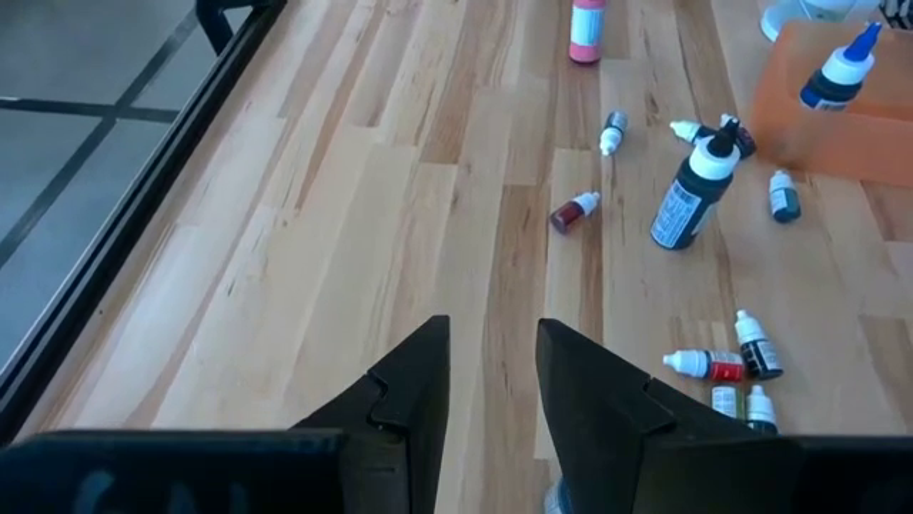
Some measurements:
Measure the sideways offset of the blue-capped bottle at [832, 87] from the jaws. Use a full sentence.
The lateral offset of the blue-capped bottle at [832, 87] from the gripper fingertips is 27.0 cm right.
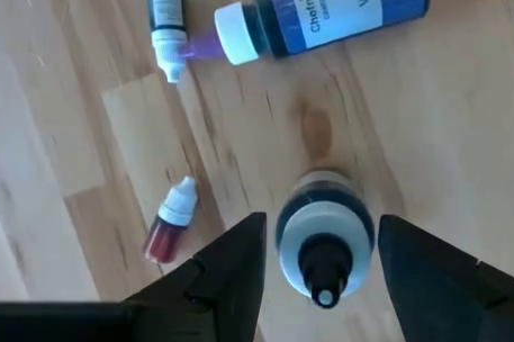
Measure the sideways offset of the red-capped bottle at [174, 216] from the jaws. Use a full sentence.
The lateral offset of the red-capped bottle at [174, 216] from the gripper fingertips is 7.3 cm left.
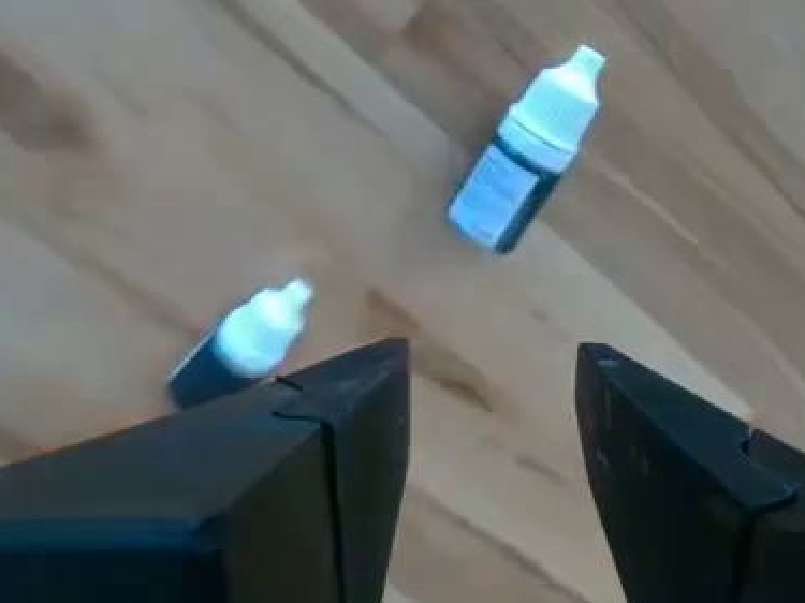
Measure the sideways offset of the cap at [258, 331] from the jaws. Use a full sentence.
The lateral offset of the cap at [258, 331] from the gripper fingertips is 5.5 cm left.
